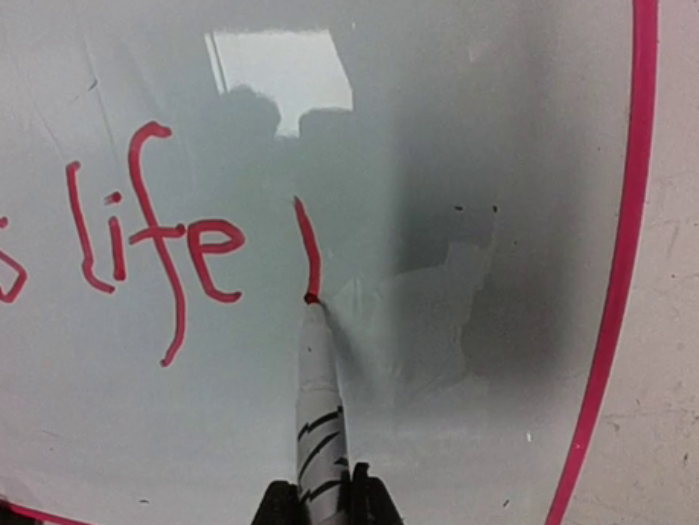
Which is closest to the camera between the new vertical stroke near column 312, row 256 and the surface at column 340, row 44?
the surface at column 340, row 44
hey which is further back, the surface at column 384, row 516 or the board near column 456, row 72
the board near column 456, row 72
How far away does the surface at column 12, row 107 sit from the point where this was shot (centimetres)? Spell it out.
twelve centimetres
Which is nearer to the camera, would you say: the white marker near column 320, row 422 or the surface at column 114, row 235?
the white marker near column 320, row 422
